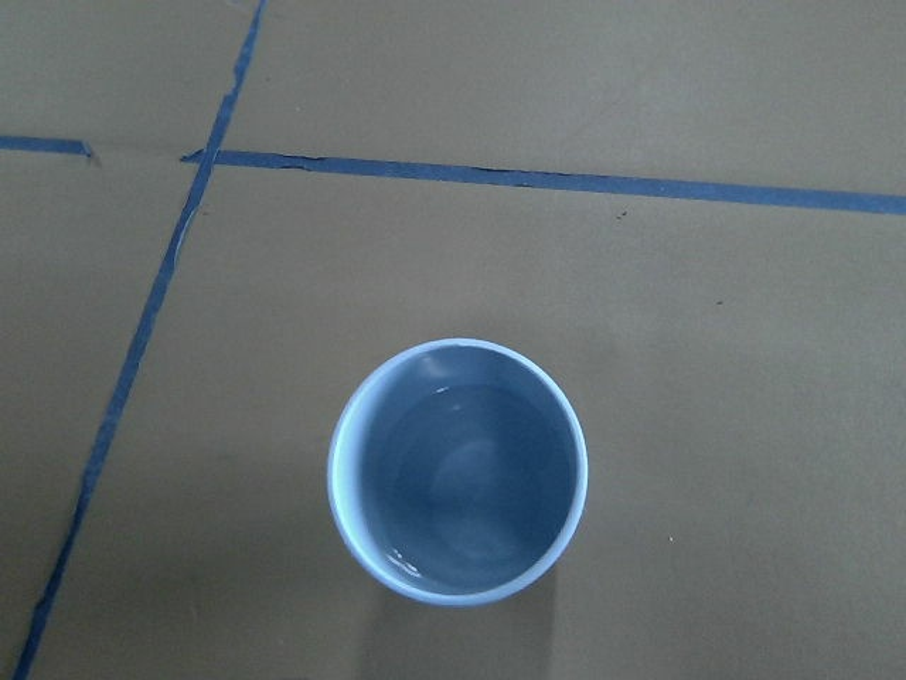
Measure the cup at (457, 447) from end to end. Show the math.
Physical size: about 7.7 cm
Endpoints: (457, 339), (457, 605)
Size in pixels = 605 - 339 = 266 px
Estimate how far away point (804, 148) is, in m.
0.327
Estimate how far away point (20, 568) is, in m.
0.314
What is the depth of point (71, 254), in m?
0.378
